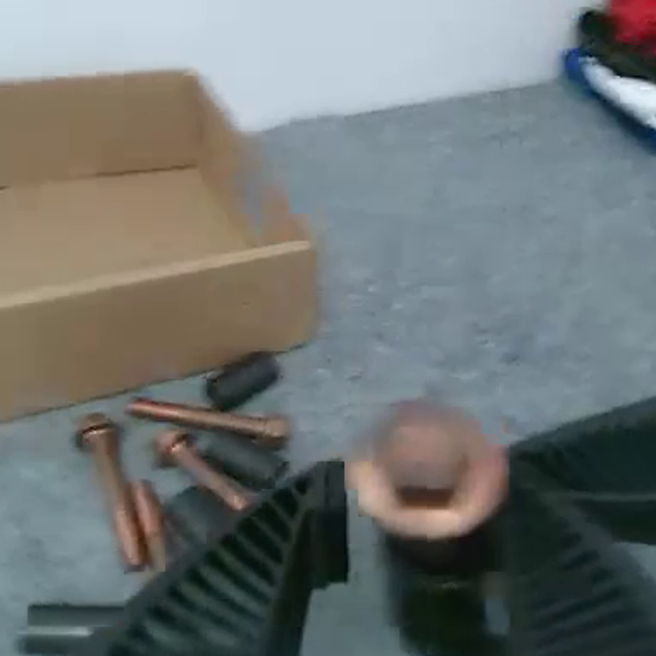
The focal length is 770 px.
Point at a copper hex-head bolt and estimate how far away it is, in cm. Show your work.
Pixel: (267, 427)
Edges: (131, 401), (289, 432)
Size in the image = √((289 - 131)² + (432 - 401)²) = 161 px
Real size ≈ 7.2 cm
Distance = focal length × real size / size in the image = 770 × 7.2 / 161 = 34.4 cm
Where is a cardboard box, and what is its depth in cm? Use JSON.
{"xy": [68, 240], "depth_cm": 42.1}
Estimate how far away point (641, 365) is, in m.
0.425
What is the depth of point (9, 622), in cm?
27.9
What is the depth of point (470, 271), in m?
0.459
